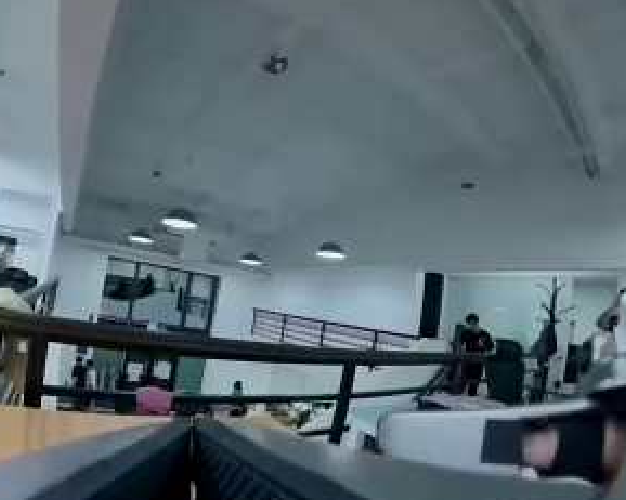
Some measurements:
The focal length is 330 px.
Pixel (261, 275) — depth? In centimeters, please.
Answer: Estimated at 710.2 cm.
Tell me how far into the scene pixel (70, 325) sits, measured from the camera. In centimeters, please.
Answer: Roughly 79.1 cm from the viewpoint.
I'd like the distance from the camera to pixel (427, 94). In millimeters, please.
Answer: Looks like 3474 mm.
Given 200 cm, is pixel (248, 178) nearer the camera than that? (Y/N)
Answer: N
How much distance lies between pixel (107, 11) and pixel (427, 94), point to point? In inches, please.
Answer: That's roughly 129.7 in.
